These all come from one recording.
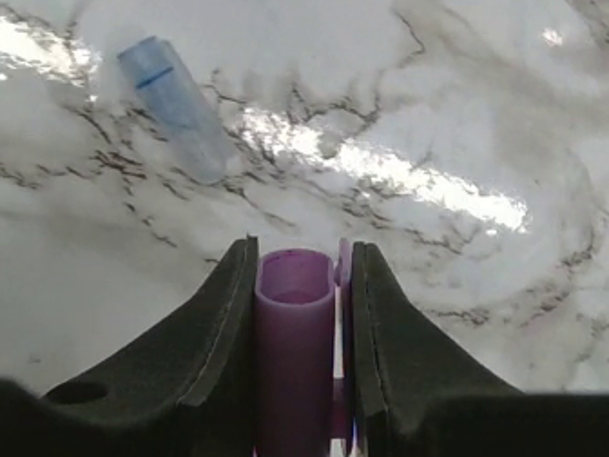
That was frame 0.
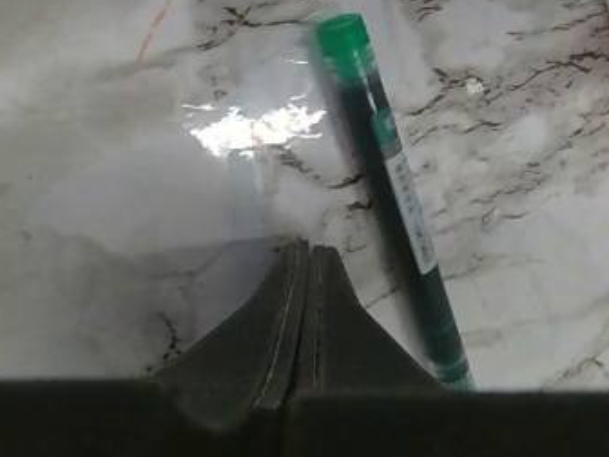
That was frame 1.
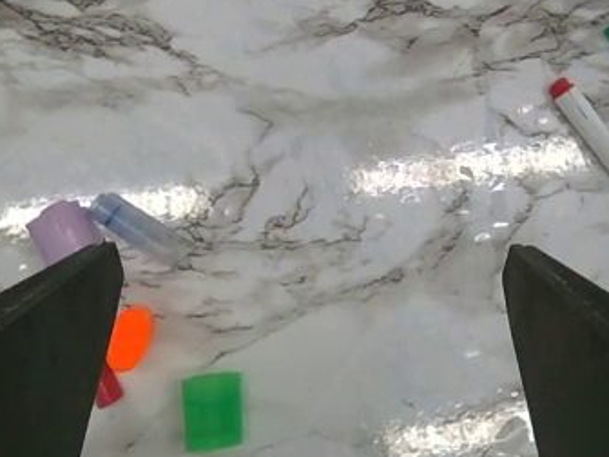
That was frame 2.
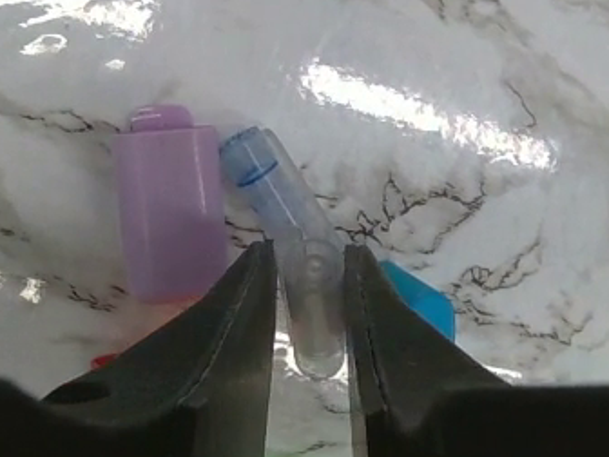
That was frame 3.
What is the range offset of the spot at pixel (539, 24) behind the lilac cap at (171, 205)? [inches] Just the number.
1.4
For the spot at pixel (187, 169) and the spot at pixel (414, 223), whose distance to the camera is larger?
spot at pixel (414, 223)
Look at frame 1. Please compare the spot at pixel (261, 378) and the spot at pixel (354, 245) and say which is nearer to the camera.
spot at pixel (261, 378)
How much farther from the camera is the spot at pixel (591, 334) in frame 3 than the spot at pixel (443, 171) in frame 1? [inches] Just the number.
2.3
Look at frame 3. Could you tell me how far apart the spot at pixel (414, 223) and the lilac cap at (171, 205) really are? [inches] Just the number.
2.8
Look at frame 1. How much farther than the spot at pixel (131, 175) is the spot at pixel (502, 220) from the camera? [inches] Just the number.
1.6
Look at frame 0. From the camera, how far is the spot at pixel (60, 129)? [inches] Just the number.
7.6
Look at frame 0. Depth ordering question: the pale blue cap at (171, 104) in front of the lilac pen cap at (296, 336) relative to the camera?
No
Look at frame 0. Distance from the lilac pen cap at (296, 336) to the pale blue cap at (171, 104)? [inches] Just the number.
3.9
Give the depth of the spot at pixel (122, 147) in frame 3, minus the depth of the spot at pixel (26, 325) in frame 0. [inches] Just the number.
-1.5
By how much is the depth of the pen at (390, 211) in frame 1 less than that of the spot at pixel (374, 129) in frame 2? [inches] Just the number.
7.7
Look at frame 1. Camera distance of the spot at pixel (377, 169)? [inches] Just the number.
5.7
